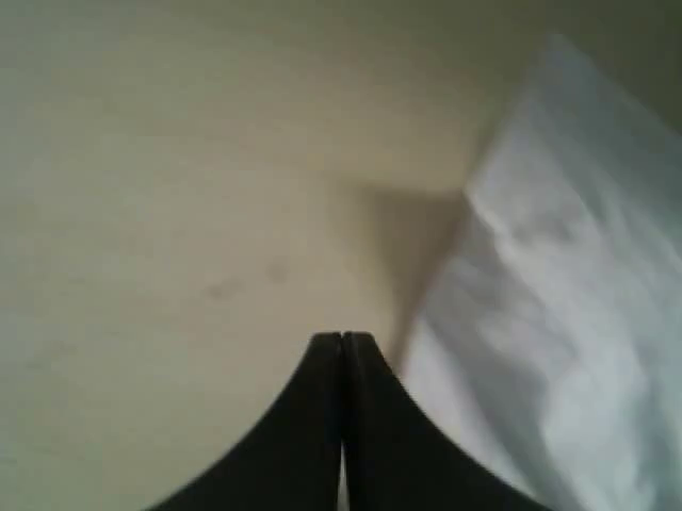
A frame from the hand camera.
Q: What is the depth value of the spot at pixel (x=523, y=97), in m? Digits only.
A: 0.316
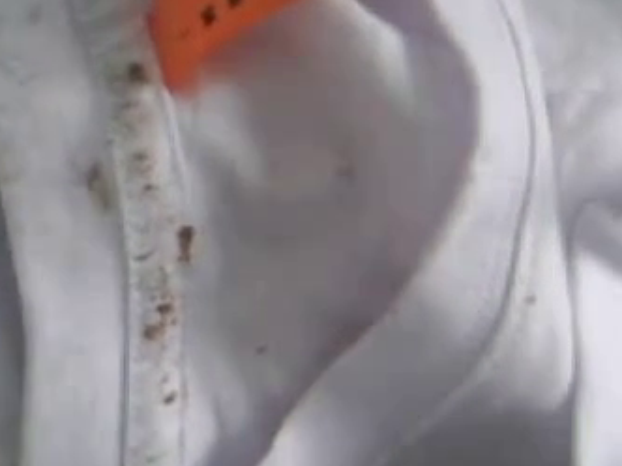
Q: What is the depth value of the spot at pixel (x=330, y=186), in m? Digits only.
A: 0.158
